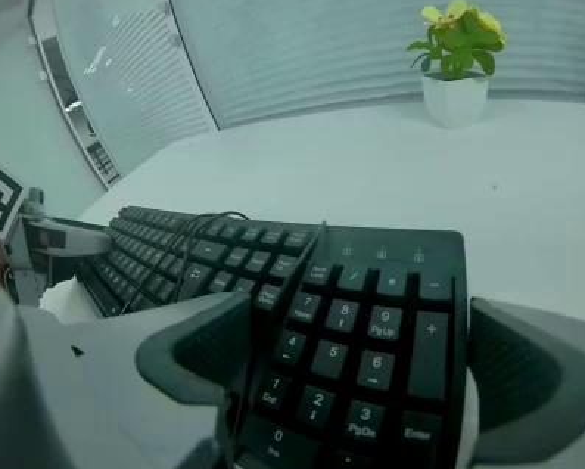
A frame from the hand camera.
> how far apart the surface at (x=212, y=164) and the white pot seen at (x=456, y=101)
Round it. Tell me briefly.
The distance is about 39 cm.
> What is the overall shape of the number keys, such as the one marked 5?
Roughly square
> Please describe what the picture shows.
A black keyboard with a cable lying across it is positioned between gripper fingers over a white table, with a yellow-flowered plant in a white pot in the background.
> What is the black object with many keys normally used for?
Typing on a computer
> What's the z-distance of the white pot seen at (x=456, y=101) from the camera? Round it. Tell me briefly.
I'd estimate 18 cm.
